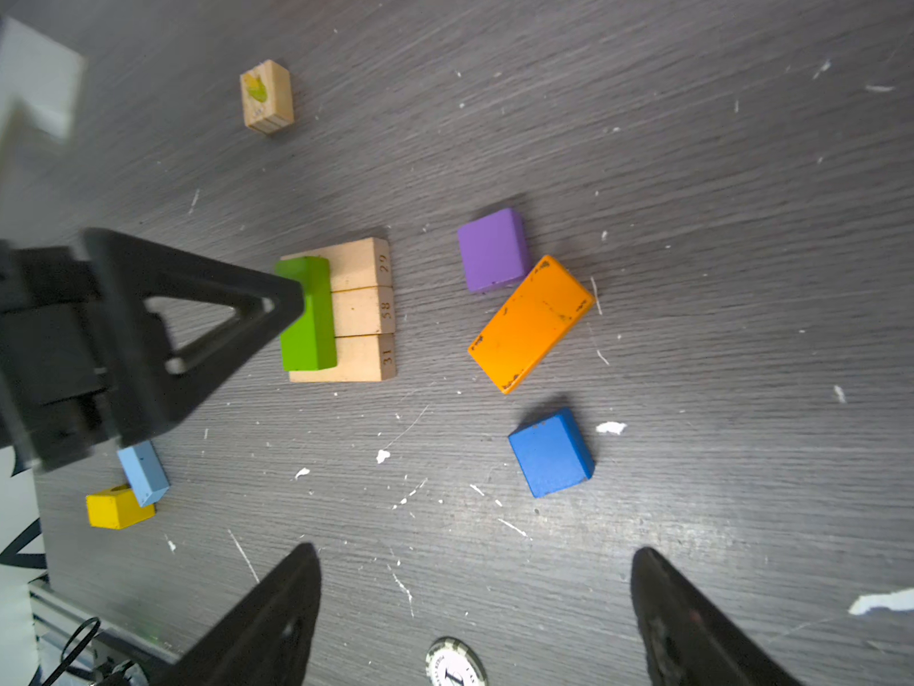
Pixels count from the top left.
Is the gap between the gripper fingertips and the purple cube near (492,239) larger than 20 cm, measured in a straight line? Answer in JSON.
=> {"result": false}
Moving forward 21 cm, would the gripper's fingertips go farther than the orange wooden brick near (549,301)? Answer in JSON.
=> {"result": true}
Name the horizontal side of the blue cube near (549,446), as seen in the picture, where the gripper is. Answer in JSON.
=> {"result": "left"}
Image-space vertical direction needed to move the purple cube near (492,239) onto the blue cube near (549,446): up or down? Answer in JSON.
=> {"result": "down"}
